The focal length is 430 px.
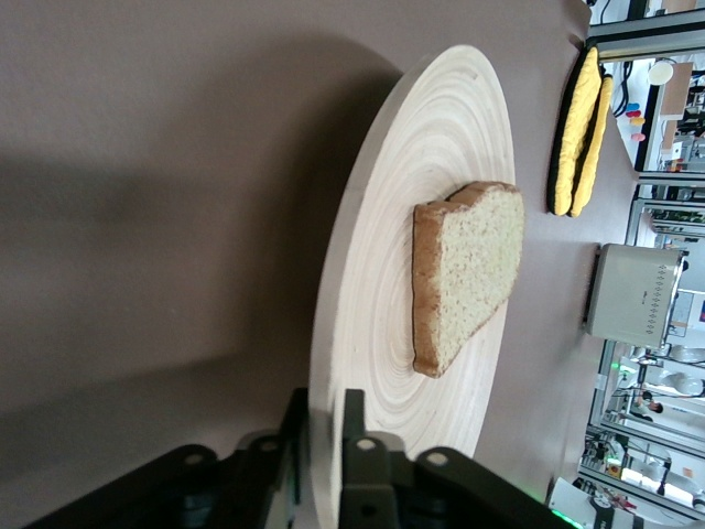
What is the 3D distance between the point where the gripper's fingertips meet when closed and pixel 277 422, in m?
0.071

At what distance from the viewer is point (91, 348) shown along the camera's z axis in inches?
5.69

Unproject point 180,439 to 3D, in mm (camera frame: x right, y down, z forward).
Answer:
(-74, 71, 178)

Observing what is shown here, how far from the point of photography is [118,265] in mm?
147

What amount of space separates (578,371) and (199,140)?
1.291 metres

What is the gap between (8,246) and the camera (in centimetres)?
12.2

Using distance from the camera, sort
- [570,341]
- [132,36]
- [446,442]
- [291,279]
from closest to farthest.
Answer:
[132,36] → [291,279] → [446,442] → [570,341]

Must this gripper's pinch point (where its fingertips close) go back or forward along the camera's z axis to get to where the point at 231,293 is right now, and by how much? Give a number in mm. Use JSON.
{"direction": "forward", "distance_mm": 24}

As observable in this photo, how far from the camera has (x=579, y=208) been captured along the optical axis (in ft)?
2.212

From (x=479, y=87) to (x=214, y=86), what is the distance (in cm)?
16.6

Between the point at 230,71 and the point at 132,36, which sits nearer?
the point at 132,36

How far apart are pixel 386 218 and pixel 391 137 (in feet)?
0.198

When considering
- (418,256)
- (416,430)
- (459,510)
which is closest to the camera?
(459,510)

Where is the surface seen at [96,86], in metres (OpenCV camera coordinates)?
(-0.082, -0.057, 0.133)

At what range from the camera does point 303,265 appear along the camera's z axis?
22.1cm

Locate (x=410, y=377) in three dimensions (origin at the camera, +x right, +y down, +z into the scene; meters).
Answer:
(0.036, 0.072, 0.283)

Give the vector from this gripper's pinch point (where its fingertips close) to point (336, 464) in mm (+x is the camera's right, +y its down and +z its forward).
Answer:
(4, 4, -20)

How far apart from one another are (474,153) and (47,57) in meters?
0.245

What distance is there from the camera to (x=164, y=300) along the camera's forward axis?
163mm

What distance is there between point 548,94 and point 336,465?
0.533m

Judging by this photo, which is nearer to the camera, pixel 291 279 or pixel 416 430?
pixel 291 279

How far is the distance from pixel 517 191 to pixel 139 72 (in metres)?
0.276

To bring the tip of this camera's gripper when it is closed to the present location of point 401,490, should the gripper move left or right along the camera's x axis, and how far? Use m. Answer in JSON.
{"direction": "right", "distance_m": 0.022}

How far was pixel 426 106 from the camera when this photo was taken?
0.730 ft

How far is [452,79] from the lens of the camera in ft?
0.758

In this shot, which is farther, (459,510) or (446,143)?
(446,143)

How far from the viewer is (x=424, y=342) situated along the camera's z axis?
0.272 m
